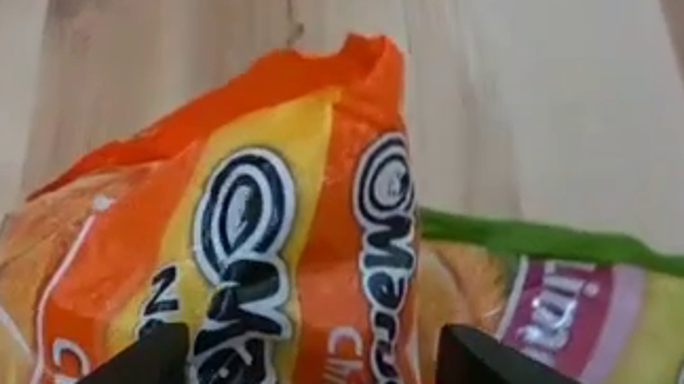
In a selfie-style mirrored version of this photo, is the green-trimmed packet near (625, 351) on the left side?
yes

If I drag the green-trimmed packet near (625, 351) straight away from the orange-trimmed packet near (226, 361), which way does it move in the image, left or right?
right

